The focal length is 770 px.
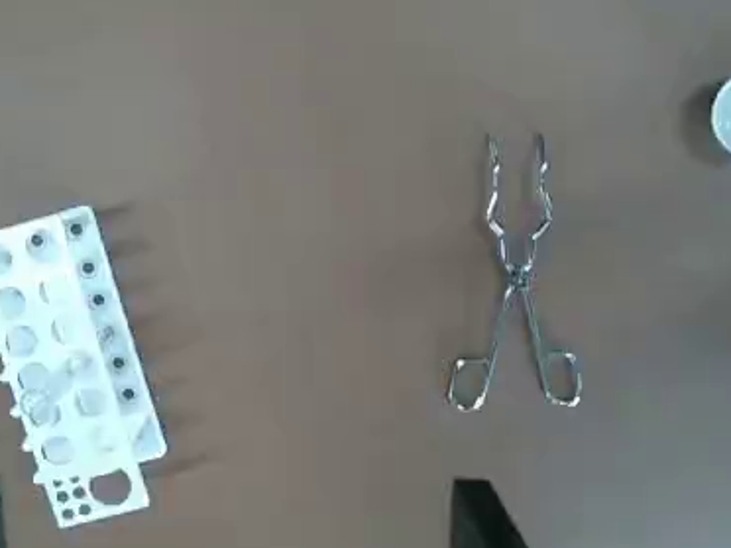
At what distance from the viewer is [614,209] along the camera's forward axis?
25.46 inches

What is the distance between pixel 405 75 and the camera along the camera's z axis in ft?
1.994

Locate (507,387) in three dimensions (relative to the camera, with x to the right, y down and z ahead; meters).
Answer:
(0.117, 0.095, 0.664)

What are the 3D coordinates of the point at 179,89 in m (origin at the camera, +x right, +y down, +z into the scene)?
(-0.147, -0.147, 0.588)

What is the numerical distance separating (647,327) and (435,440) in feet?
0.657

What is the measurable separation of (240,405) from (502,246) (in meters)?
0.253

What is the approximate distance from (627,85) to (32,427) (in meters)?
0.527

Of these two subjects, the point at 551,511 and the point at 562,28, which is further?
the point at 551,511

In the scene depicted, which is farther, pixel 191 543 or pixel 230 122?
pixel 191 543

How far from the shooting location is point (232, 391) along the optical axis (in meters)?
0.637

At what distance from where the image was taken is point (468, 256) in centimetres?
64.0

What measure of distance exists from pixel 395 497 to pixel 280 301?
19.9 cm

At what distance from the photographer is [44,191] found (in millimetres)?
589

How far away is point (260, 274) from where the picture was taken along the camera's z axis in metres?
0.622

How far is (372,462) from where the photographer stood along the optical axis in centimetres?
66.2

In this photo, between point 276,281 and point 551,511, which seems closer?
point 276,281

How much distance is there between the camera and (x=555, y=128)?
0.629m

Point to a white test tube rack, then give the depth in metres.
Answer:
(59,370), 0.523 metres
